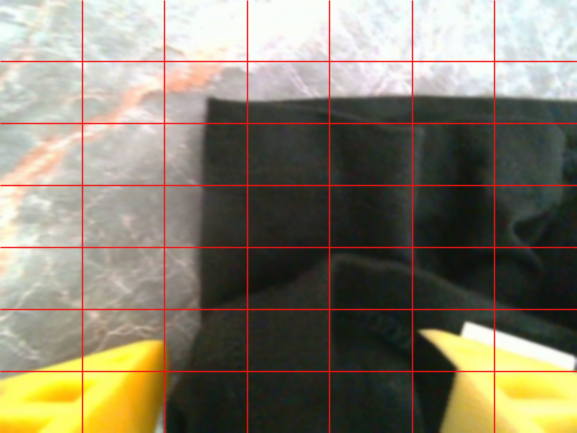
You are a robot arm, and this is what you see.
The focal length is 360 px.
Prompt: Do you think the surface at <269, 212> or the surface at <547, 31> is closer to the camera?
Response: The surface at <269, 212>

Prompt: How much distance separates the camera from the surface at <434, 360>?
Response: 78 millimeters

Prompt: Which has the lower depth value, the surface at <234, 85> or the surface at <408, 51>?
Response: The surface at <234, 85>

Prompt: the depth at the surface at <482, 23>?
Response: 135 millimeters

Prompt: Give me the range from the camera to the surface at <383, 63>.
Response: 119 millimeters

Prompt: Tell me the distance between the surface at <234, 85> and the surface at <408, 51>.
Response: 65 millimeters

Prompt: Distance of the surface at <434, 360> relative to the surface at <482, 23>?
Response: 128 millimeters

